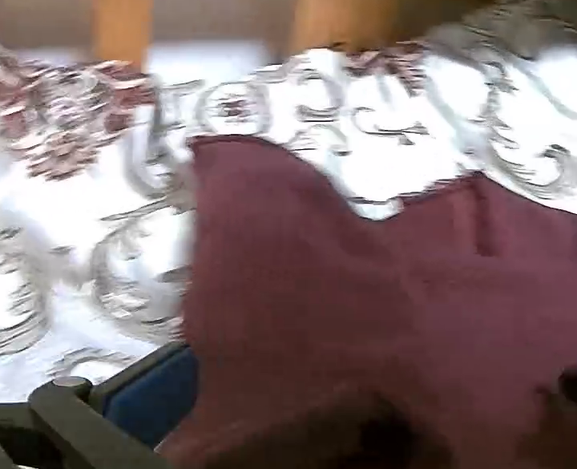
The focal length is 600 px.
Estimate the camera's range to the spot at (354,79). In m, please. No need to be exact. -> I'd estimate 0.54 m.
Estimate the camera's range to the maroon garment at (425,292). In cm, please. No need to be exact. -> It's 36 cm away.
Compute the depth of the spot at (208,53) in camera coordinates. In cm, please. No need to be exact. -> The camera is 57 cm from the spot at (208,53).
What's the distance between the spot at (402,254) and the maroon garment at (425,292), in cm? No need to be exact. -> Approximately 3 cm.
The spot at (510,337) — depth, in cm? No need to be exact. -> 34 cm.
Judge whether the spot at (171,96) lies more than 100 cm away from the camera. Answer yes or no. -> No.
